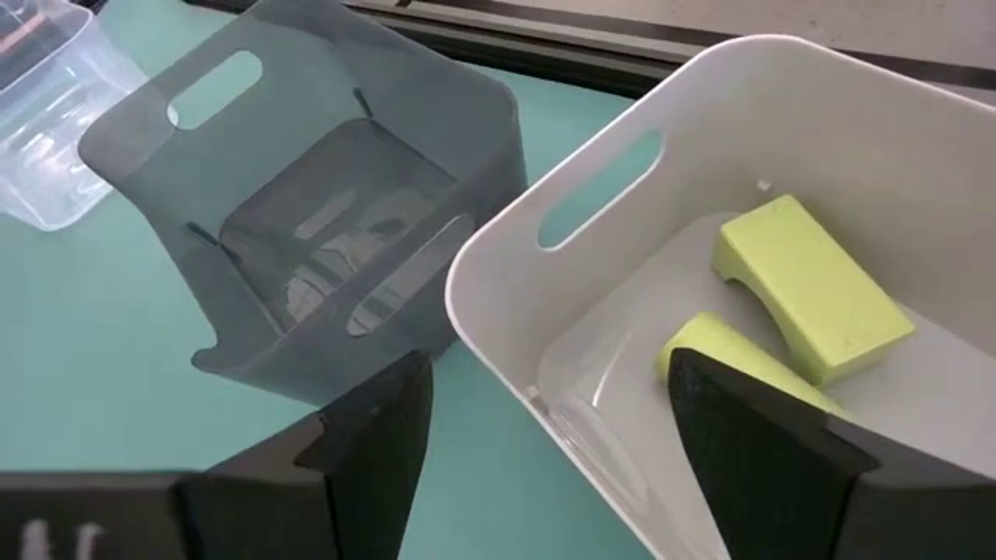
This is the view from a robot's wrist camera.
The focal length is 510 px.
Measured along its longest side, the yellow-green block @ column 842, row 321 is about 6.1 centimetres.
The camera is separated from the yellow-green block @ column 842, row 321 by 15.4 centimetres.
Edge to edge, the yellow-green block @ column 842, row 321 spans 3.1 centimetres.
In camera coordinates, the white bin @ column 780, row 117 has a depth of 16.6 centimetres.
